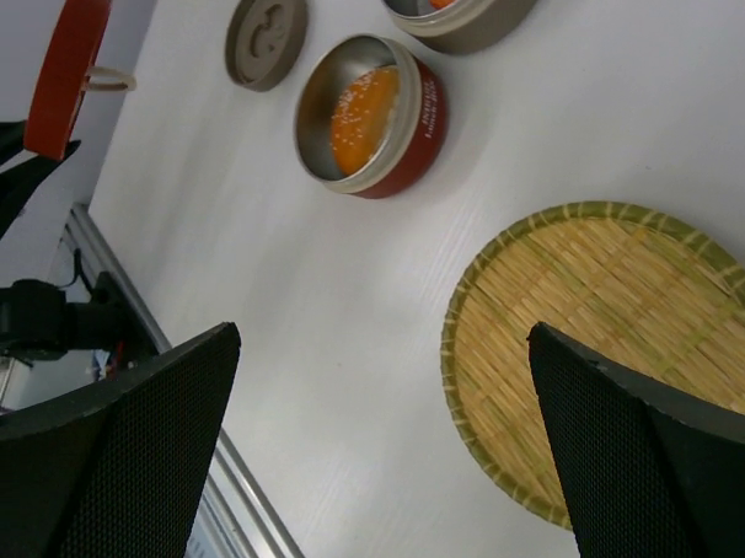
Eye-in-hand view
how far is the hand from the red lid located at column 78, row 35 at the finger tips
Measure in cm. ~28 cm
